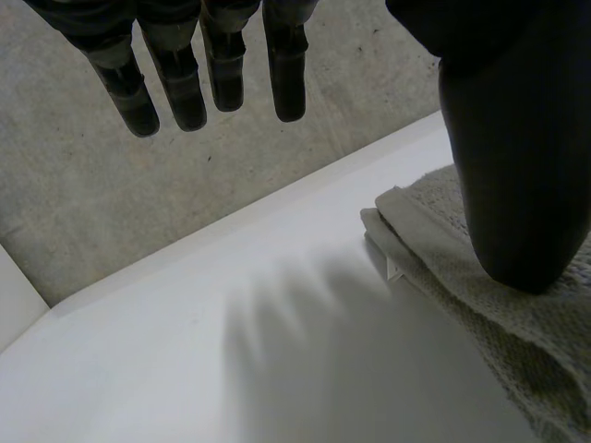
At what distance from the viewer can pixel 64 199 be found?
0.584 m

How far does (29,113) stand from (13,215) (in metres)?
0.164

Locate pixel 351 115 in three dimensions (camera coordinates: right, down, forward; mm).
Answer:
(95, -188, 627)

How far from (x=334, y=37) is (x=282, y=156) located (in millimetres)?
213

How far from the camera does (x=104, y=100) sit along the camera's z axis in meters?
0.561

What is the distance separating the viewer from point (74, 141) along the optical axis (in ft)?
1.862

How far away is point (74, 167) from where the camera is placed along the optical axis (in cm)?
57.6

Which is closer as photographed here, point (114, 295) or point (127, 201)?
point (114, 295)

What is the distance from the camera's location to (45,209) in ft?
1.914

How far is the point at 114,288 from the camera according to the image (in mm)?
516

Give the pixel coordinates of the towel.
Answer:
(443, 249)

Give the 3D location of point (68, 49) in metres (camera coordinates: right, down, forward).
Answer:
(-0.341, -0.263, 0.538)

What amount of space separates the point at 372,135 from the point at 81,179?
0.492 meters

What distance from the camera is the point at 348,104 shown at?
2.040 feet

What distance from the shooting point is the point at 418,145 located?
493 millimetres

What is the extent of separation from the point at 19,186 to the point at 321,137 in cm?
49.5

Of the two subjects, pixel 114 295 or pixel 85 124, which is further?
pixel 85 124
